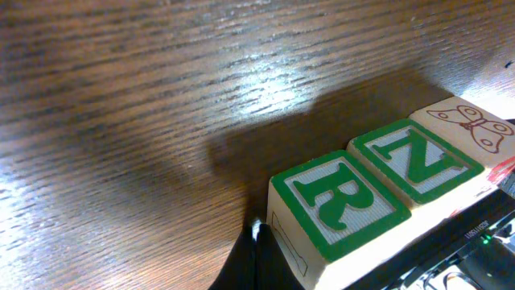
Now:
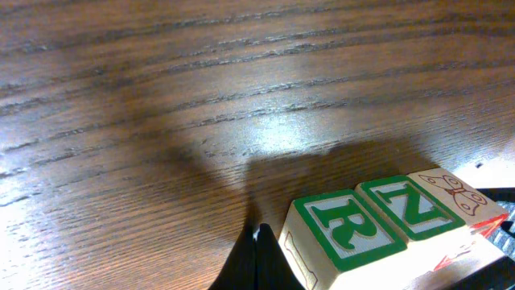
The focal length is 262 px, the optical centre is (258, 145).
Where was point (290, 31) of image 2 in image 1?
out of view
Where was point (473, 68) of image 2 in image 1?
out of view
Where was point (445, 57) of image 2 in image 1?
out of view
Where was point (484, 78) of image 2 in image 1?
out of view
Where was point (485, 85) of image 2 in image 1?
out of view
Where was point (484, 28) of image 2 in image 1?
out of view
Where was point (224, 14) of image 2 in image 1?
out of view
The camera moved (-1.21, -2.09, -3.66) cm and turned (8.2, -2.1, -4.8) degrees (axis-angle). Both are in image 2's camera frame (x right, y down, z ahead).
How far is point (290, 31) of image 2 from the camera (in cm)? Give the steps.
Match in image 1: out of view, so can't triangulate
Depth ≈ 6.0 cm
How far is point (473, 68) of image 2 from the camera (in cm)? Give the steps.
Match in image 1: out of view, so can't triangulate
Depth ≈ 9.5 cm
